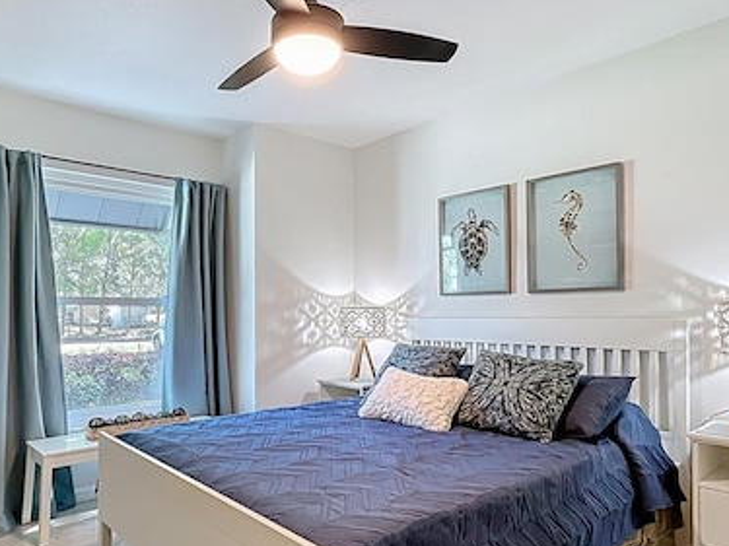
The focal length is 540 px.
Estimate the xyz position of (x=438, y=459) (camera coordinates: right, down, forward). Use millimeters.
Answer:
(276, 725, 2062)

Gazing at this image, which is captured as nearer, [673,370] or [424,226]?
[673,370]

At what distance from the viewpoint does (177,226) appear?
387cm

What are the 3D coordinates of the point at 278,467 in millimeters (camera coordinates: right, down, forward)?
(-314, 706, 1877)

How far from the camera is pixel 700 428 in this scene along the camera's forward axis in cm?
247

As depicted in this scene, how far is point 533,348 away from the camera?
331cm

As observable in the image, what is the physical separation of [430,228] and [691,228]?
5.29ft

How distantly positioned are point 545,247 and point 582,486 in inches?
63.7

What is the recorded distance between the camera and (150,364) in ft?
12.7

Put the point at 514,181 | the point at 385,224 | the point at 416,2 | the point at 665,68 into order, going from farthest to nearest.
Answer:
the point at 385,224 > the point at 514,181 > the point at 665,68 > the point at 416,2

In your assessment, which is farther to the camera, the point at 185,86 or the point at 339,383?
the point at 339,383

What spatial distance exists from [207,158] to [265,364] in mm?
1654

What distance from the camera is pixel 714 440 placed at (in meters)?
2.30

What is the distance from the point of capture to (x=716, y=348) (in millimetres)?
2697

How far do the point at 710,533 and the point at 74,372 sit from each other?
360cm

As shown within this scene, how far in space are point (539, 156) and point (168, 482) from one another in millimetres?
2766

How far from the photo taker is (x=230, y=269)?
413 cm

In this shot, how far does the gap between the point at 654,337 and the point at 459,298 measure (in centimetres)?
123

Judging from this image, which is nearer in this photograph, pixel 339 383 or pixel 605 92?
pixel 605 92

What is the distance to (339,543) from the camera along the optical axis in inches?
50.7

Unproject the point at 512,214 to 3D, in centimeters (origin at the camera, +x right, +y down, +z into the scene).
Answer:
(90, -34, 353)

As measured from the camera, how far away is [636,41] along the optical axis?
9.81 feet

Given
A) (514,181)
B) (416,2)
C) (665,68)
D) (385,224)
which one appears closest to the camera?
(416,2)
